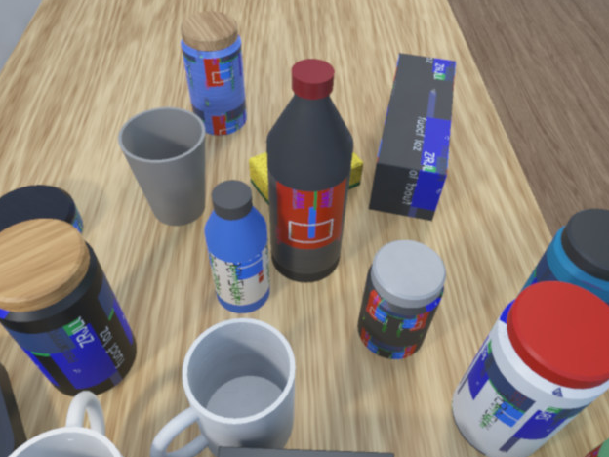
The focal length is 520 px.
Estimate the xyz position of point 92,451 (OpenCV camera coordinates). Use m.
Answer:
(-0.141, 0.148, 0.347)

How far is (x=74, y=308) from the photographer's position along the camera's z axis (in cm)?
33.5

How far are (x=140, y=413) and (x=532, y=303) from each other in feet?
0.998

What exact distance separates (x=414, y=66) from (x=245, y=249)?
34.4 centimetres

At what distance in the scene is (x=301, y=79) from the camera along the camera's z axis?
35.1 centimetres

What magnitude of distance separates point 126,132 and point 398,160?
0.261 metres

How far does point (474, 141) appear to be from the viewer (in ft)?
2.088

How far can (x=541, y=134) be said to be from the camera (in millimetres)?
2116

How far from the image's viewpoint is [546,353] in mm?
293

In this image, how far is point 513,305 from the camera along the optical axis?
31.6cm

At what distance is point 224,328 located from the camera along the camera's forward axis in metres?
0.365

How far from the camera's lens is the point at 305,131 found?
1.224 feet

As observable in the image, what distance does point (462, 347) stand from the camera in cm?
45.7

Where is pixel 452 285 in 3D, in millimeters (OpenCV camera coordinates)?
(142, 55, 498)

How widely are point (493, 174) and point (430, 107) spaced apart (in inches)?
4.40

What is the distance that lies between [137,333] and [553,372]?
1.094 ft

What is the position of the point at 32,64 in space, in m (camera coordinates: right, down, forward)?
(-0.373, -0.224, 0.717)
